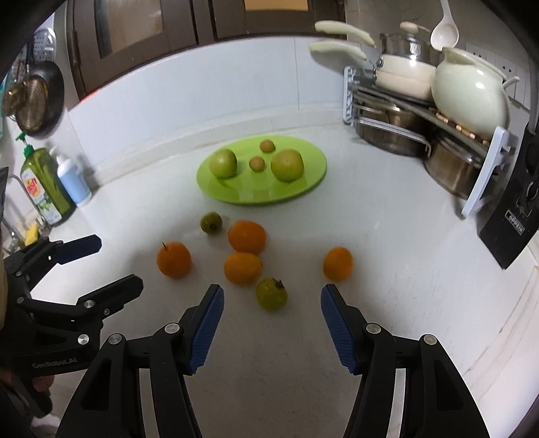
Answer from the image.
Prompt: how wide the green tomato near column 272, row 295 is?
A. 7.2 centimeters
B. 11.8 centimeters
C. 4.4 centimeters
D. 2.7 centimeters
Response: D

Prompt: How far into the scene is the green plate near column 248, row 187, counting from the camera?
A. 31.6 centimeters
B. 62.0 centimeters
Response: A

